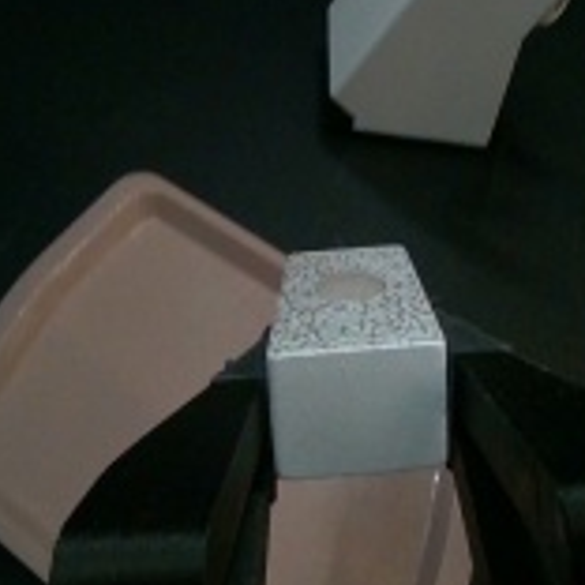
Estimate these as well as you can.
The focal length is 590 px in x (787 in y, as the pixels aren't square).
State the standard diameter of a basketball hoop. A standard basketball hoop is 18 inches (about 46 cm) across.
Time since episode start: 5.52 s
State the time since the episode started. 5.52 s
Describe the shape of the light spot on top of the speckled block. It looks round or oval.
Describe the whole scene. A dark gripper holds a pale block with a speckled top and a light round spot on it. Below it is a pinkish tray with a raised rim, resting on a dark surface. Another pale, angular object is partly visible at the top of the photo.
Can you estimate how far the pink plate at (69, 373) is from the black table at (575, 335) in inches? about 10.2 inches
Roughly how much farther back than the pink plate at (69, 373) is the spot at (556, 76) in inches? about 5.5 inches
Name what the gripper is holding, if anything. A pale block with a speckled top
